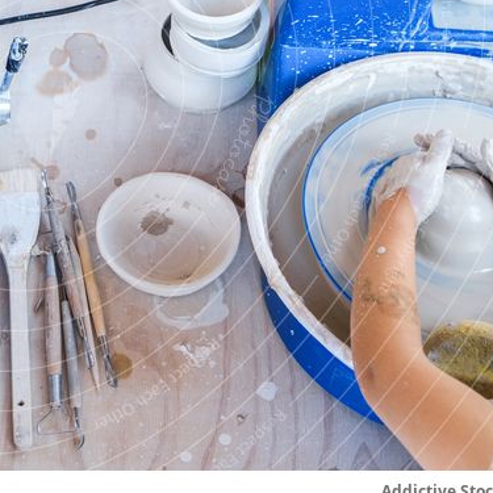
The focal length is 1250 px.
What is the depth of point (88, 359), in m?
0.916
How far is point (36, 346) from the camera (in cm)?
92.9
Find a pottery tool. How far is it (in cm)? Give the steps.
Location: (17, 263)
Edge pixels: (17, 168), (23, 447)
Span in pixels = √((23 − 17)² + (447 − 168)²) = 279 px
Real span ≈ 21.1 cm
Distance from the camera = focal length × real span ÷ span in pixels = 1250 × 21.1 ÷ 279 = 94.5 cm
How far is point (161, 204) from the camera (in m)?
0.989
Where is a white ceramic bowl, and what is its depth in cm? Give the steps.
Location: (168, 233)
Edge pixels: (96, 230), (241, 235)
Span in pixels = √((241 − 96)² + (235 − 230)²) = 145 px
Real span ≈ 11.3 cm
Distance from the camera = focal length × real span ÷ span in pixels = 1250 × 11.3 ÷ 145 = 97.4 cm
